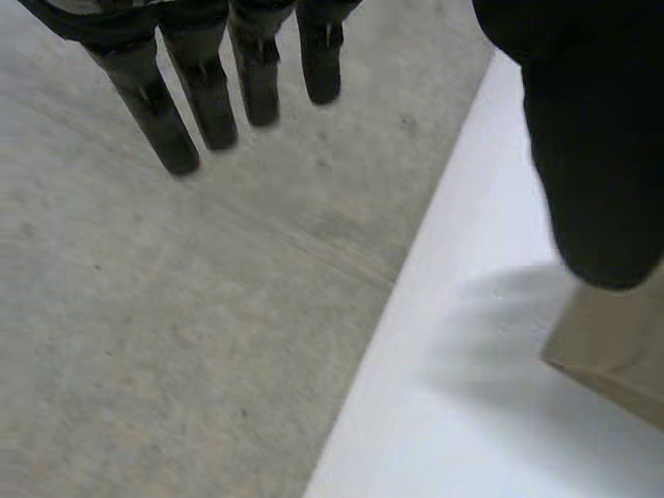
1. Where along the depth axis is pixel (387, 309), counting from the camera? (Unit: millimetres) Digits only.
497
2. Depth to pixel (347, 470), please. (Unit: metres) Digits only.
0.397
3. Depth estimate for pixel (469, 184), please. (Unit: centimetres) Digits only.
42.5
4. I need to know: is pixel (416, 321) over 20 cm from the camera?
Yes
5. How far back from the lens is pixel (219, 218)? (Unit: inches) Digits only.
19.3
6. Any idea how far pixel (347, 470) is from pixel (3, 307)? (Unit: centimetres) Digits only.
39.6
